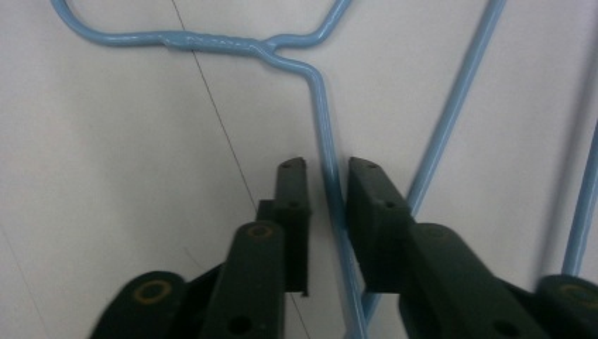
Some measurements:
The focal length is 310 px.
What is the depth value of pixel <89, 37>?
1: 0.060m 2: 0.108m 3: 0.196m
2
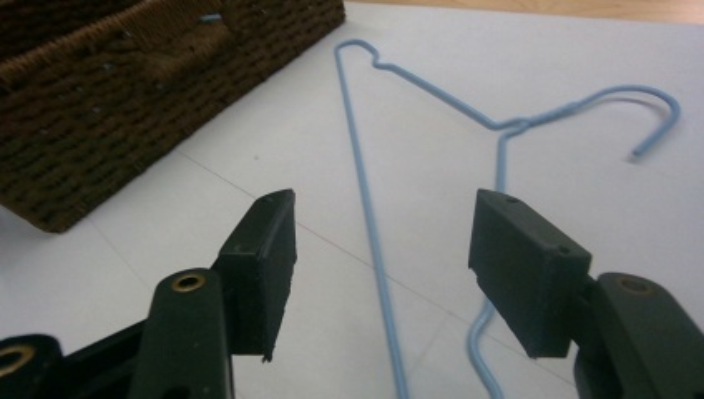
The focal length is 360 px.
What is the depth value of pixel <195, 68>?
1: 0.209m 2: 0.326m 3: 0.134m
2
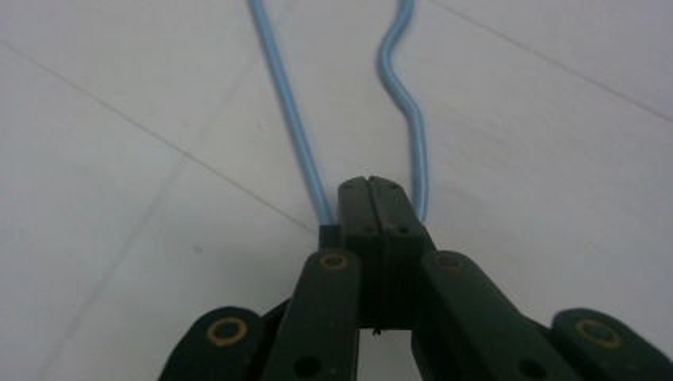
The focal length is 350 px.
What is the depth value of pixel <523, 84>?
1: 0.119m 2: 0.058m 3: 0.028m
1
